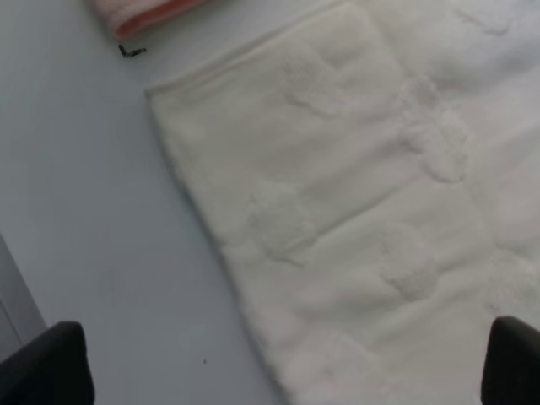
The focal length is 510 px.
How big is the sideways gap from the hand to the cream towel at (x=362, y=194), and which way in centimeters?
4.2 cm right, approximately.
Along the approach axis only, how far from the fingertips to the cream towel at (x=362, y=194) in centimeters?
13.6 cm in the pointing direction.
